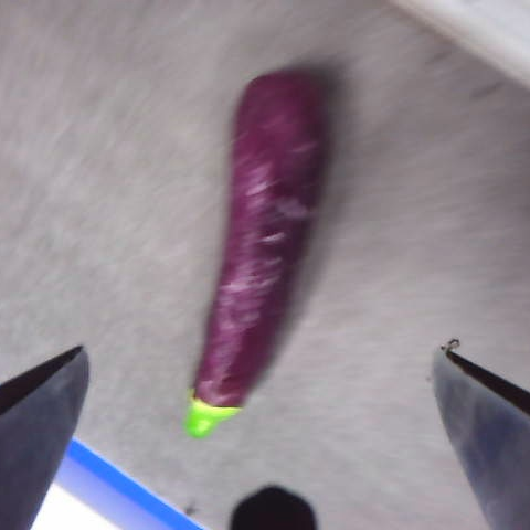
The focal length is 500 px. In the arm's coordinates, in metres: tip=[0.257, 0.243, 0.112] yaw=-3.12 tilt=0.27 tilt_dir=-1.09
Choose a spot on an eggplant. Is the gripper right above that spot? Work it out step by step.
Eggplant: at (263, 248)
Where the gripper would land: (288, 300)
Offset right in the picture ≈ -0.009 m
Offset up in the picture ≈ 0.023 m
Picture right, in the arm's axes = (cos(yaw), sin(yaw)) = (cos(-3.12), sin(-3.12)) = (-1.000, -0.022)
Picture up, in the arm's axes = (-sin(yaw), cos(yaw)) = (0.022, -1.000)
Move = offset right × picture right + offset up × picture up = -0.009 × (-1.000, -0.022) + 0.023 × (0.022, -1.000) = (0.010, -0.023) m
Target = tip + move = (0.257, 0.243) + (0.010, -0.023) = (0.267, 0.220) m
Length of the move = √(0.010² + (-0.023)²) = 0.025 m
Lined up (within 0.02 m)? 0.025 ≥ 0.02, so no
